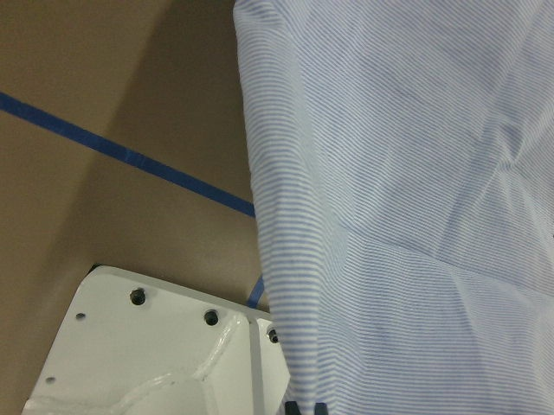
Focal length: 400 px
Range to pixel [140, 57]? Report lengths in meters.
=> Roughly 0.259 m.
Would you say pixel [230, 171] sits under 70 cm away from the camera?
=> yep
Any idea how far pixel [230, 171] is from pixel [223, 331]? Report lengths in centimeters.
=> It comes to 12.5 cm.
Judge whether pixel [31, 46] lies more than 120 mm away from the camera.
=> yep
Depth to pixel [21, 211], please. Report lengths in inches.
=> It's roughly 10.6 in from the lens.
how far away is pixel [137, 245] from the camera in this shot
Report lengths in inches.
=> Roughly 11.8 in.
